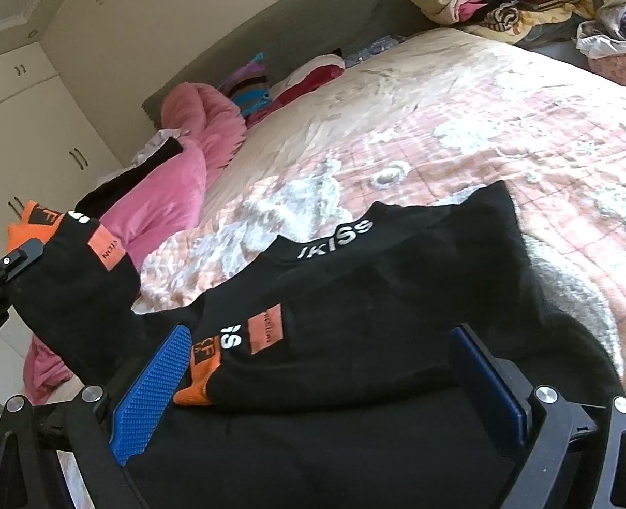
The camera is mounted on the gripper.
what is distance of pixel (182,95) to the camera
Roughly 163.6 centimeters from the viewpoint.
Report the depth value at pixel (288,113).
129.1 centimeters from the camera.
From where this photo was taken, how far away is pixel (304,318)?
It's 28.9 centimeters away.
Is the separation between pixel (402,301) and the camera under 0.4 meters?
Yes.
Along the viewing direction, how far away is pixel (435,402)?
It's 17.0 centimeters away.
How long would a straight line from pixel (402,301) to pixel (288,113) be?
~124.6 centimeters
